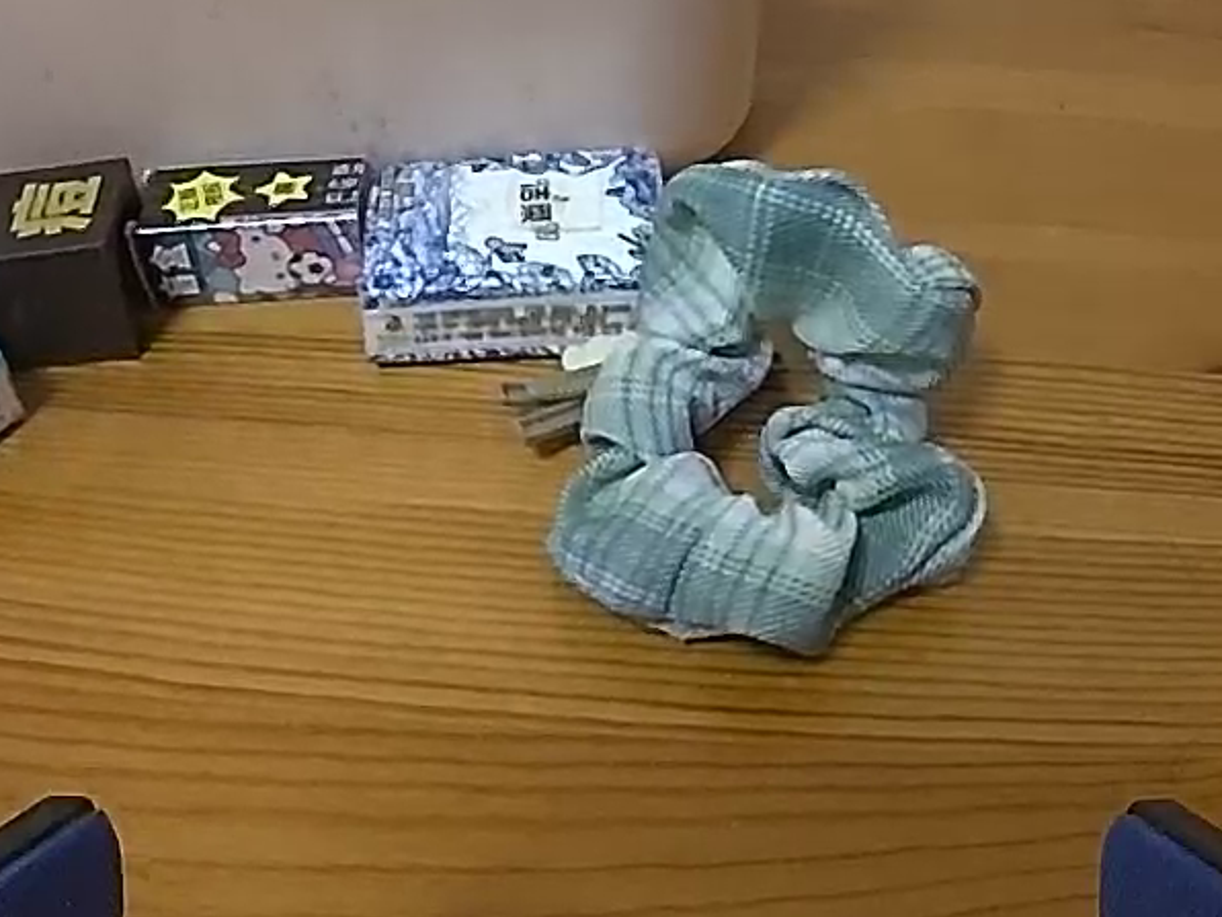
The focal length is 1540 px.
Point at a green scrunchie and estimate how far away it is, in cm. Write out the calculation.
Location: (864, 513)
Opposite edges: (736, 635), (860, 186)
Size in the image = √((860 − 736)² + (635 − 186)²) = 466 px
True size ≈ 8.3 cm
Depth = focal length × true size ÷ size in the image = 1540 × 8.3 ÷ 466 = 27.4 cm
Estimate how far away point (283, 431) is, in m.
0.31
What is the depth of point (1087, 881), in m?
0.23
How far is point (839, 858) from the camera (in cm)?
23.9
